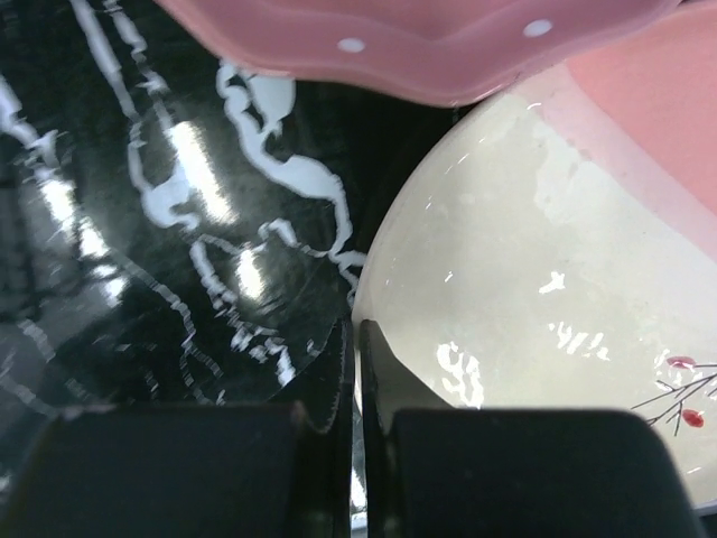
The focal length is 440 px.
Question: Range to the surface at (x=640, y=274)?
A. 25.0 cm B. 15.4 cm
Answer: B.

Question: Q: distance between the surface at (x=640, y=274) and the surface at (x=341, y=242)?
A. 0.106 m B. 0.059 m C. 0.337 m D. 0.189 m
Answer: A.

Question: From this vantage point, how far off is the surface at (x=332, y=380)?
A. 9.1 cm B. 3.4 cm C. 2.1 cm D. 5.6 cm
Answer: A.

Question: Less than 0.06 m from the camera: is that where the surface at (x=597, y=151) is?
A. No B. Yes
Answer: A.

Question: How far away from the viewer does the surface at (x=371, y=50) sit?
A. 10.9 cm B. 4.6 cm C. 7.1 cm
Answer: A.

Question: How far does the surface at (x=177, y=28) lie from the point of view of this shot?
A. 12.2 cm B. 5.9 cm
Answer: A.

